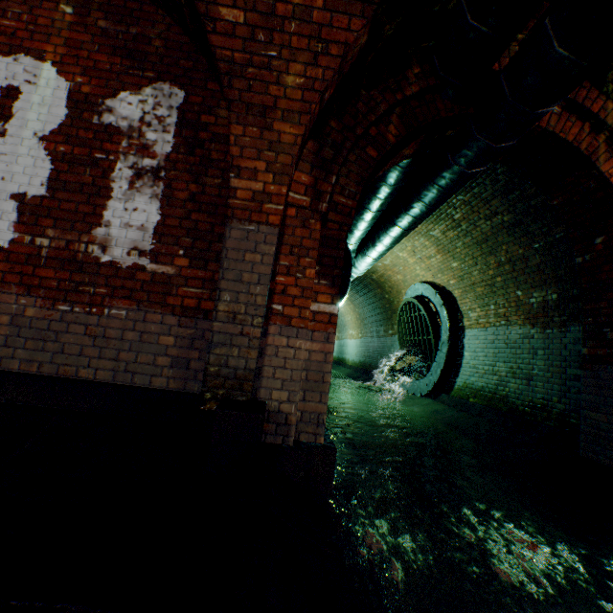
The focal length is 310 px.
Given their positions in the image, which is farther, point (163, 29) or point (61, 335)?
point (163, 29)

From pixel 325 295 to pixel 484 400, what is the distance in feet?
17.8

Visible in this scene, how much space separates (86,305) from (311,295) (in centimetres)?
202

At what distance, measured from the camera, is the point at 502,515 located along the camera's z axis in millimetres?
3127

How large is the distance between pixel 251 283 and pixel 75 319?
160 cm

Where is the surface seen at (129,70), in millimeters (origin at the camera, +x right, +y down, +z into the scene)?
(-1757, -2347, 3047)

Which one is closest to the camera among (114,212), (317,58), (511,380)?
(317,58)

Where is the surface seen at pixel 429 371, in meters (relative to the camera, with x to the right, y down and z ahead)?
(3.43, 1.80, 8.53)

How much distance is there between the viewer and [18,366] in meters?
2.64

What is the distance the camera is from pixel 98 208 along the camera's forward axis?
286cm

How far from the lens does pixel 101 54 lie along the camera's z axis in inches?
120

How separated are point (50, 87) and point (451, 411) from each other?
8.44 metres

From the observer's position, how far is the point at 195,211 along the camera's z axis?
115 inches

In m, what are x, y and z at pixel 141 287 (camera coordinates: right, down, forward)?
(-1.51, -0.17, 2.80)

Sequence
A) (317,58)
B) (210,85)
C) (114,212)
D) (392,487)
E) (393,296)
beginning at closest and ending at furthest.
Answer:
1. (317,58)
2. (114,212)
3. (210,85)
4. (392,487)
5. (393,296)

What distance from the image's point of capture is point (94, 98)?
298 centimetres

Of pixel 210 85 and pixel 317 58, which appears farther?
pixel 210 85

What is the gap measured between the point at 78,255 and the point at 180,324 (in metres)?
1.13

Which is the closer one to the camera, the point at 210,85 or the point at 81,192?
the point at 81,192

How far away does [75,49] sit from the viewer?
3.03 metres

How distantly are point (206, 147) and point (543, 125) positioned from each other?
3.65m

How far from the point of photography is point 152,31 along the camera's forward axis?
312 cm

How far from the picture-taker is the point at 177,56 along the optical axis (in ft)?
10.2
